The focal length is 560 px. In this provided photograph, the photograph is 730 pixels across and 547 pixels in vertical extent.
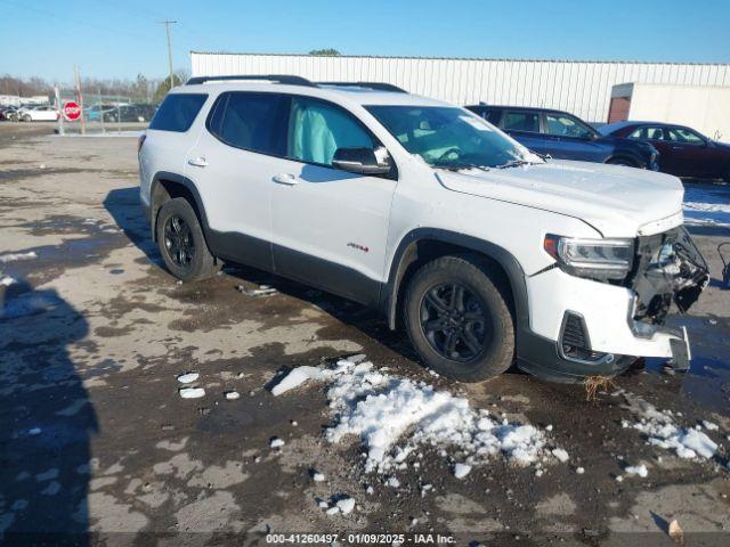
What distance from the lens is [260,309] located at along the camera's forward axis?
5.09 metres

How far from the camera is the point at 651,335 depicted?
314 cm

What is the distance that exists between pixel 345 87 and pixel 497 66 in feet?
93.0

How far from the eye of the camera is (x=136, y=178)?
1369 centimetres

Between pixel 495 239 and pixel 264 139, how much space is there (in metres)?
2.31

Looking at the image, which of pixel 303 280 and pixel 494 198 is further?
pixel 303 280

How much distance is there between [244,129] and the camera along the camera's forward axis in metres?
4.85

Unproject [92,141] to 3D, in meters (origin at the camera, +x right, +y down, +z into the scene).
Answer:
(-12.15, -5.89, 24.94)

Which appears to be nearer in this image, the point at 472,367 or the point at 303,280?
the point at 472,367

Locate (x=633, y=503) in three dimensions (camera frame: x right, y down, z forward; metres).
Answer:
(1.28, 1.10, 2.66)

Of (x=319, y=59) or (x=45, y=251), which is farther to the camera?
(x=319, y=59)

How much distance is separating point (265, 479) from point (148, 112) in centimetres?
4768

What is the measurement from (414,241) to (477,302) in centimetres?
57

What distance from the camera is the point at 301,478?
2.78 meters

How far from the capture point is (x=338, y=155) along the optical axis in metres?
3.73

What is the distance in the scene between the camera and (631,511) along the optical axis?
261cm

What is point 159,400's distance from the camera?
137 inches

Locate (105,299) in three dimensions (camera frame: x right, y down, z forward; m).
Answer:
(-2.43, 0.24, 5.23)

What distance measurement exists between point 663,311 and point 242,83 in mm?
3963

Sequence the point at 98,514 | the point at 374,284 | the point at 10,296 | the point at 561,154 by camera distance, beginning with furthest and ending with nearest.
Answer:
the point at 561,154, the point at 10,296, the point at 374,284, the point at 98,514

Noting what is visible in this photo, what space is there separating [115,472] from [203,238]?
2.93 meters

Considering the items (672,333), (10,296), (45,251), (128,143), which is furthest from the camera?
(128,143)

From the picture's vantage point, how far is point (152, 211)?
5.83 metres
